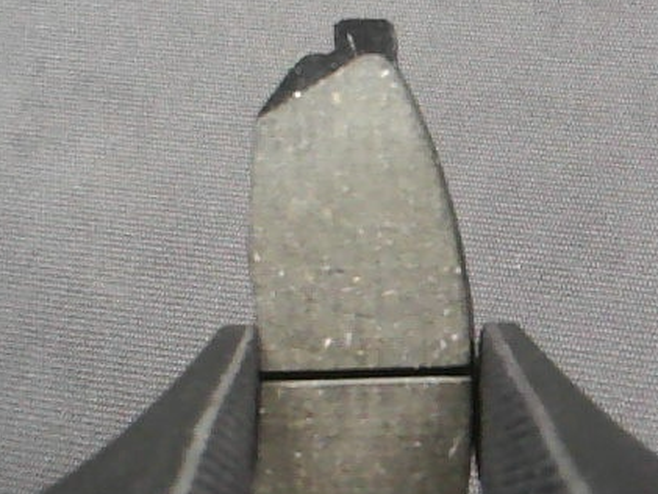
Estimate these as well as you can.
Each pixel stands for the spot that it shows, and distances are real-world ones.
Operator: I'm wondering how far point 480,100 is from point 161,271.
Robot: 5.7 inches
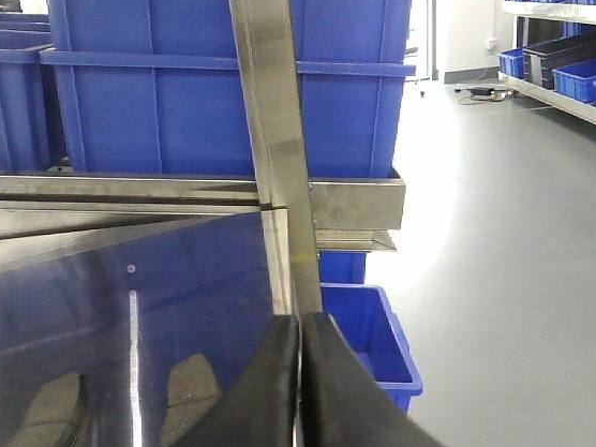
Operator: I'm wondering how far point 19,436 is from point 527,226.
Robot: 113.3 inches
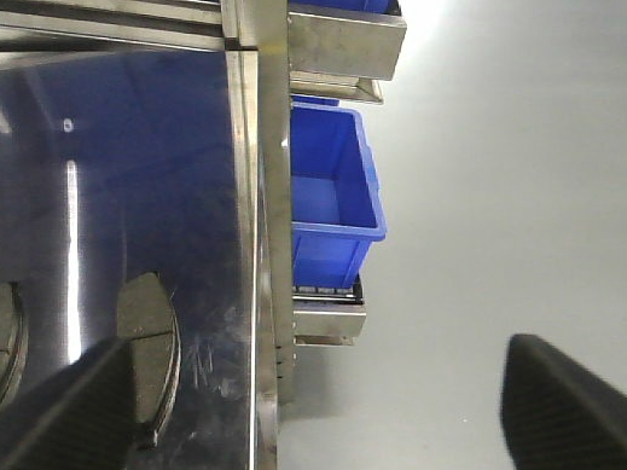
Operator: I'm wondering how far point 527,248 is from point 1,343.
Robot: 63.8 inches
